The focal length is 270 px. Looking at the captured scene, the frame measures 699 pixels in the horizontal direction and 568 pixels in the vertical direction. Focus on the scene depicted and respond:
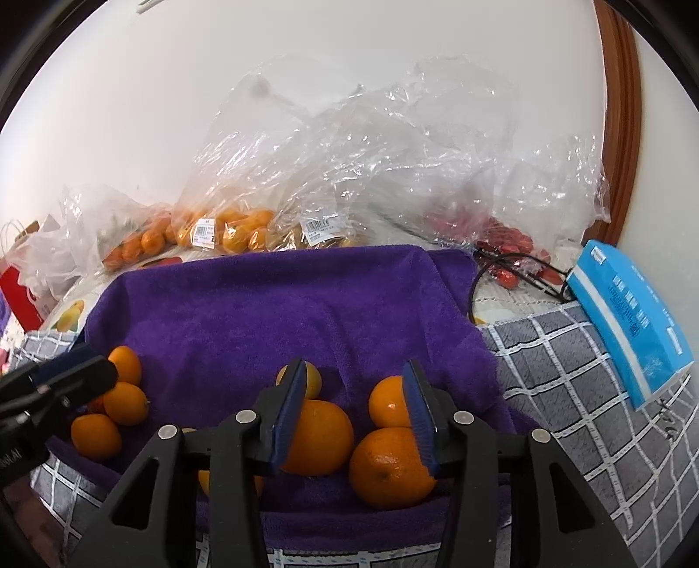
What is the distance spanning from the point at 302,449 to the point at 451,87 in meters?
0.235

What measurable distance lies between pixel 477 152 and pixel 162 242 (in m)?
0.423

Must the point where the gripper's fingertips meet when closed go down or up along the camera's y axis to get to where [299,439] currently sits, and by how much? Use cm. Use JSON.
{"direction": "down", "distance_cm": 2.4}

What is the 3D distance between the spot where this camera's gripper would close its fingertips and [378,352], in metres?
0.057

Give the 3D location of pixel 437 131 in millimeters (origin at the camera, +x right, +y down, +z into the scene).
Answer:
(63, -127, 171)

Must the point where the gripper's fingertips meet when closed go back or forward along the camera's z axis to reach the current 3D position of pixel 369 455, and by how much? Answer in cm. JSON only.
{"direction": "back", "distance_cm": 2.8}

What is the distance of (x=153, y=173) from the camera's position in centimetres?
33.2

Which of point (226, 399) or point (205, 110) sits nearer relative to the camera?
point (226, 399)

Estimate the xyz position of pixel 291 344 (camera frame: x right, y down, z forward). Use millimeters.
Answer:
(-46, 34, 191)

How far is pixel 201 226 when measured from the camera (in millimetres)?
305

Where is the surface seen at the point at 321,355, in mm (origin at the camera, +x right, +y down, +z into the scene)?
(-23, 40, 182)

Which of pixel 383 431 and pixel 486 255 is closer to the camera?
pixel 383 431

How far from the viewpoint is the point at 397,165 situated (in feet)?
0.714

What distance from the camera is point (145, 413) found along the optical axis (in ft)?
0.417

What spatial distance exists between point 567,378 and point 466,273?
135mm

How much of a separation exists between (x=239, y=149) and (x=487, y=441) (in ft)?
1.172

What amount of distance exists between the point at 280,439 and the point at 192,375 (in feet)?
0.447

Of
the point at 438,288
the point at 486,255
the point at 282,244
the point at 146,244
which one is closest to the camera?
the point at 438,288

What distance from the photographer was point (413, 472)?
93 mm

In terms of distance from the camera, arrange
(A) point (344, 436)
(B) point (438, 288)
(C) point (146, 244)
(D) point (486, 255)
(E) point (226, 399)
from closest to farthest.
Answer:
(A) point (344, 436)
(E) point (226, 399)
(B) point (438, 288)
(D) point (486, 255)
(C) point (146, 244)

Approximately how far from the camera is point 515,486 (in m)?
0.055

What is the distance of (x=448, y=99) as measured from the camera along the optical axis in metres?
0.147

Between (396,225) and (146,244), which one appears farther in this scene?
(146,244)

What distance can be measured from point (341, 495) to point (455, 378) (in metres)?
0.088

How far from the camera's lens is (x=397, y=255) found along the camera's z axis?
0.755 ft

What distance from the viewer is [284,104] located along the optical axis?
0.231 meters

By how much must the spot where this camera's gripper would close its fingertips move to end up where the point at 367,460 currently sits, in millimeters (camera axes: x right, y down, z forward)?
(4, 33, -29)
